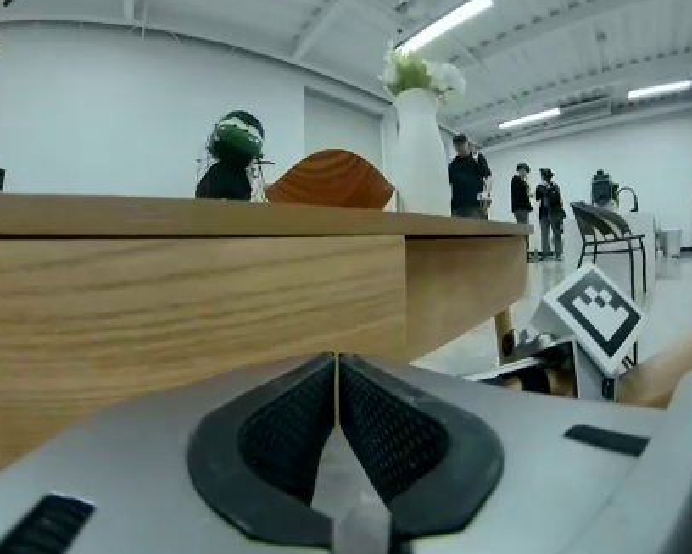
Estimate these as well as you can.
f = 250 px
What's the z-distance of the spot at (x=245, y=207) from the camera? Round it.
10 centimetres.
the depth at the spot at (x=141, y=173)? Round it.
180 centimetres.
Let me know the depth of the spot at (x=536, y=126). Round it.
384 centimetres.
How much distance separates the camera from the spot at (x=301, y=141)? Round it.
277 centimetres.
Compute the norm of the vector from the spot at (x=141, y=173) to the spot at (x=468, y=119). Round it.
531 centimetres.
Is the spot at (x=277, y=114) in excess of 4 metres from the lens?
No.
